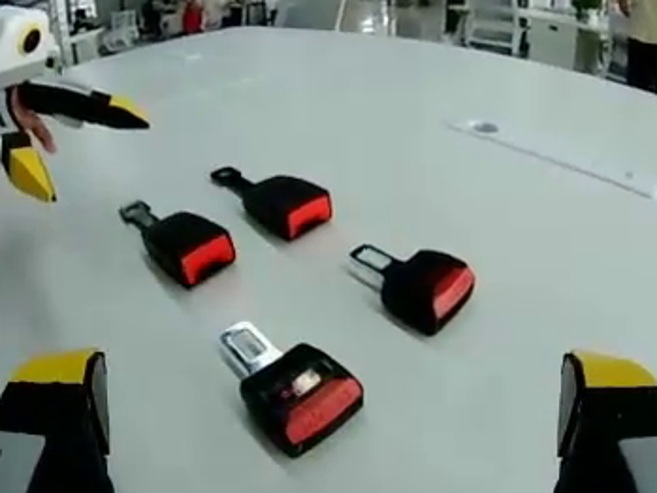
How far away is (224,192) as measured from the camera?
0.40 metres

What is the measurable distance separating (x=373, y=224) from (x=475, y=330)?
0.14 m

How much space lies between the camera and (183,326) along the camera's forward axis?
0.838ft

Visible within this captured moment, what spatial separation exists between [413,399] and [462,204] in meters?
0.22

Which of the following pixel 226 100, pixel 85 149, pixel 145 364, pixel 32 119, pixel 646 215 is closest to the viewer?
pixel 145 364

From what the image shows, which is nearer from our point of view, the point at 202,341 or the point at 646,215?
the point at 202,341

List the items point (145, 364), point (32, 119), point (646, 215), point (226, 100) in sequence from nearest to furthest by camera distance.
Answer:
point (145, 364)
point (32, 119)
point (646, 215)
point (226, 100)

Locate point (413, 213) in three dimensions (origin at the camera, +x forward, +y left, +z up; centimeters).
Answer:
(36.4, -7.8, 3.0)

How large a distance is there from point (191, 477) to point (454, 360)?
0.16m

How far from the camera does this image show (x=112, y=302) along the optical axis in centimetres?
27.1

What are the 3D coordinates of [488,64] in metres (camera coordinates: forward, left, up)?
(0.941, -0.441, 0.479)

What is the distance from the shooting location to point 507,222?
1.129 feet

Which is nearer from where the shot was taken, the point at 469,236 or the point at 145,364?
the point at 145,364

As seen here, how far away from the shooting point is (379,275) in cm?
29.2

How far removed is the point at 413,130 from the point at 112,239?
41.6 cm

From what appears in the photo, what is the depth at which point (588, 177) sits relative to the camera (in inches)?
16.28

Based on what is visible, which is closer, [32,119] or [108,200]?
[32,119]

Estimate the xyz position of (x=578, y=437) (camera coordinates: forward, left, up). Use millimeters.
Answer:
(76, -61, -49)

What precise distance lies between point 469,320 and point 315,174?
246 millimetres

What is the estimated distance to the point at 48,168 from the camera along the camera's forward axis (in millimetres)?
479

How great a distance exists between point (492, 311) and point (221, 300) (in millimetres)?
189

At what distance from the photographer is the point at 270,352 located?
239 millimetres

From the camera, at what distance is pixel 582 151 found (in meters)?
0.47
